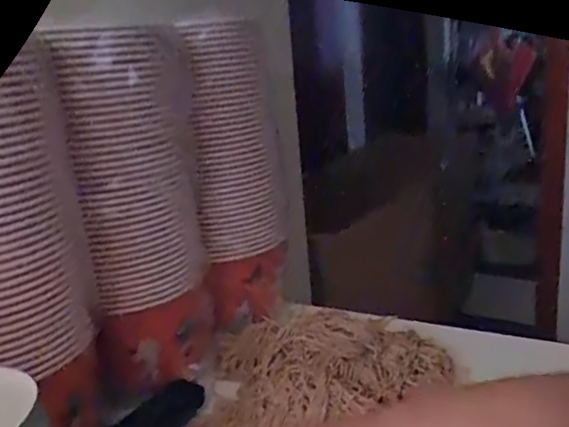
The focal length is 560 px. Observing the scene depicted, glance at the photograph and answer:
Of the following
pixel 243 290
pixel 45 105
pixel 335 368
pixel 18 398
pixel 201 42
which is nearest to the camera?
pixel 18 398

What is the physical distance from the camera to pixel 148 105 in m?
0.552

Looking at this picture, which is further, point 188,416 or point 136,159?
point 188,416

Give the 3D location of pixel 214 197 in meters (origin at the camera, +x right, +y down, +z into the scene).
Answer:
(-0.092, -0.021, 0.733)

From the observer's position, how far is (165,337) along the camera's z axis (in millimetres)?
652

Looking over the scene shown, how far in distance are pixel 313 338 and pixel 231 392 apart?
126mm

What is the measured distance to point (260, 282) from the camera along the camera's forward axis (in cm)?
78.5

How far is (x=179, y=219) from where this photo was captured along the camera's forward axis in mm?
618

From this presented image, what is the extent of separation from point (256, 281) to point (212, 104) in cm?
25.0

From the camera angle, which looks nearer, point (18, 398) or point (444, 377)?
point (18, 398)

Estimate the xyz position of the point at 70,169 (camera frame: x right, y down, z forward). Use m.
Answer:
(-0.210, -0.043, 0.548)

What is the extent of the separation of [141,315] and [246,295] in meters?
0.174

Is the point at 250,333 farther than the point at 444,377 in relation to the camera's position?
Yes

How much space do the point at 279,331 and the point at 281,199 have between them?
197mm

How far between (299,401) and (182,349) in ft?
0.618

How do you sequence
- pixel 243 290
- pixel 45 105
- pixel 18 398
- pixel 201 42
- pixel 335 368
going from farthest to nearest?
pixel 243 290 > pixel 201 42 > pixel 335 368 > pixel 45 105 > pixel 18 398

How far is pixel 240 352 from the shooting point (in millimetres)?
685

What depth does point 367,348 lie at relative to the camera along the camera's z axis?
2.031 ft

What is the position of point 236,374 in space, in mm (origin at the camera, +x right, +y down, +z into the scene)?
(-58, 194, 673)

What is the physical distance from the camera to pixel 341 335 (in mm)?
618

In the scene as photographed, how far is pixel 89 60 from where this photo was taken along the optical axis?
0.519 metres

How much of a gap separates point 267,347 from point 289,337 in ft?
0.126

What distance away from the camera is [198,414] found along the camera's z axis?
0.639 meters
